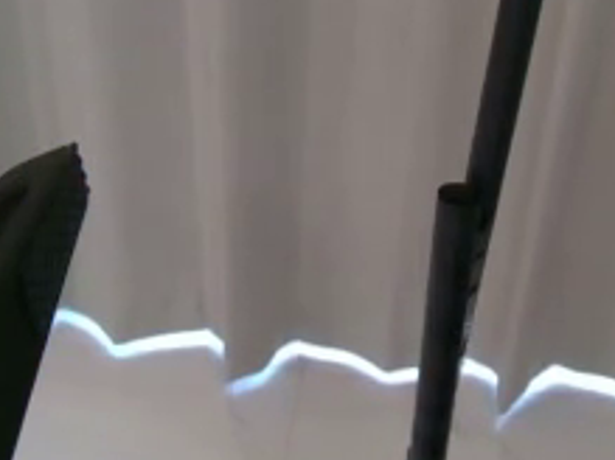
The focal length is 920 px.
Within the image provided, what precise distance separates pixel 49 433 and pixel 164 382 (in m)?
0.18

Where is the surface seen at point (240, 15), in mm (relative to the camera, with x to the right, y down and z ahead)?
(-80, -265, 1118)

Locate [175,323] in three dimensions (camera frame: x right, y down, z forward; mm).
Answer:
(-202, 145, 1444)

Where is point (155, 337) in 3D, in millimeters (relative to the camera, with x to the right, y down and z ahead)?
(-234, 169, 1456)

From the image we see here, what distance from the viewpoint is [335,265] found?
1357mm

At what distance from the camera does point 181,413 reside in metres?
1.35

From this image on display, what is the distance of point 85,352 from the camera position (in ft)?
4.73

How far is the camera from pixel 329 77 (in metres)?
1.18

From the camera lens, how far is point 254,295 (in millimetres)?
1352

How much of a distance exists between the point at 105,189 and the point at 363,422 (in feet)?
1.65

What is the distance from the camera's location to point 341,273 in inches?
53.55

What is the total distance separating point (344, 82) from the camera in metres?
1.18

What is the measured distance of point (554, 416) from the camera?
1.36m

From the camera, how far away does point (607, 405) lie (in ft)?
4.55
